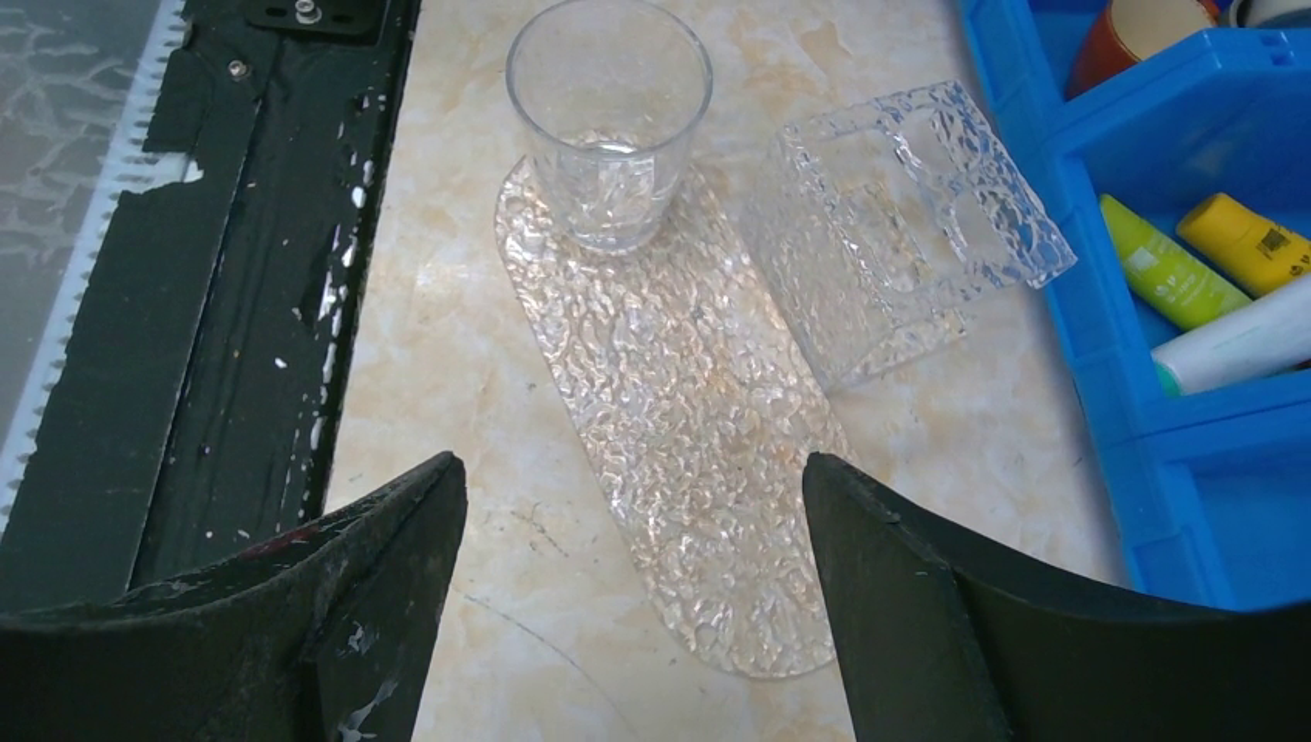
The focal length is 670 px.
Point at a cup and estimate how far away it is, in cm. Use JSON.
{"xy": [608, 65], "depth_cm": 31.1}
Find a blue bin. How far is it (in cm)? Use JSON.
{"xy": [1189, 127], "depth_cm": 30.8}
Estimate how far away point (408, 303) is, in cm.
32.8
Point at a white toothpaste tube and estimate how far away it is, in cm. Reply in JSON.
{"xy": [1249, 343], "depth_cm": 31.8}
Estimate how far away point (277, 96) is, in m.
0.355
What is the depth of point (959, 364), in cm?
34.5
